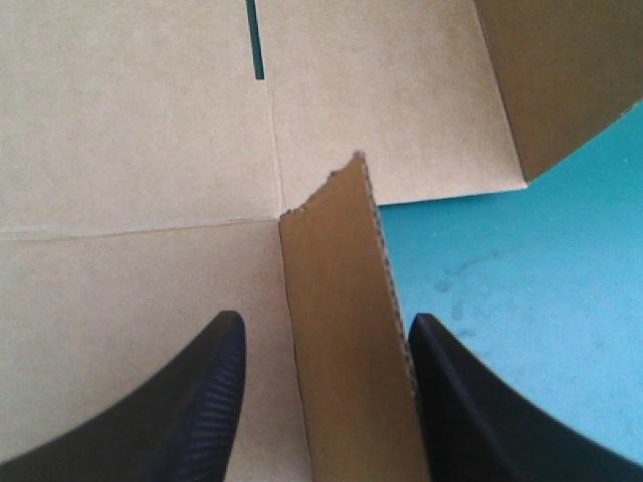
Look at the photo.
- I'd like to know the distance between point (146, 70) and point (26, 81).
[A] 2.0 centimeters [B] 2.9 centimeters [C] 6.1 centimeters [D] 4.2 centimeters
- D
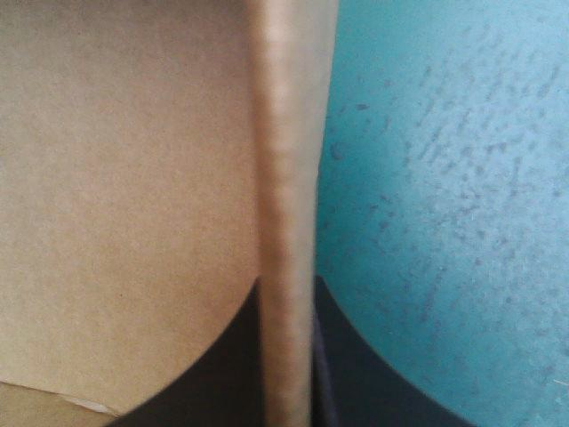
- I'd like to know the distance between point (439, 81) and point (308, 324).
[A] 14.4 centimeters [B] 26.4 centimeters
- A
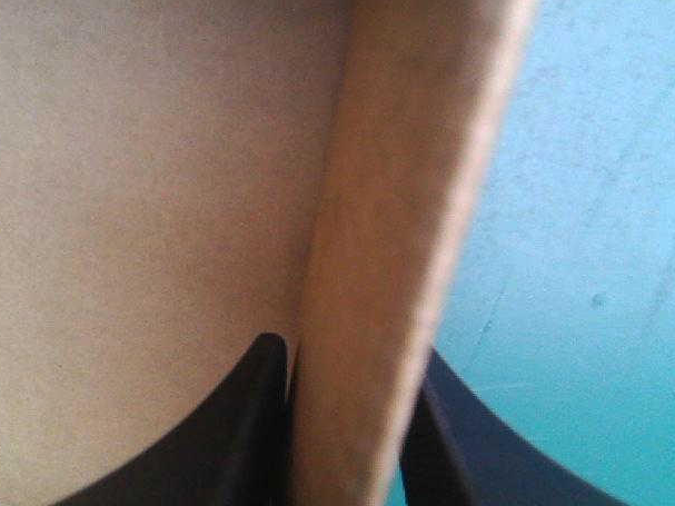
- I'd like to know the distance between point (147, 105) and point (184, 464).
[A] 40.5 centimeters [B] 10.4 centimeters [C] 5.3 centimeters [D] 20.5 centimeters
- B
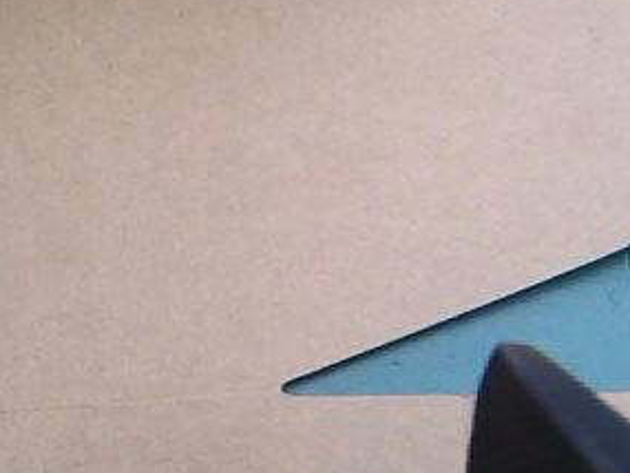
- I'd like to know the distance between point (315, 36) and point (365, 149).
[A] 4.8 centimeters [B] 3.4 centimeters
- B
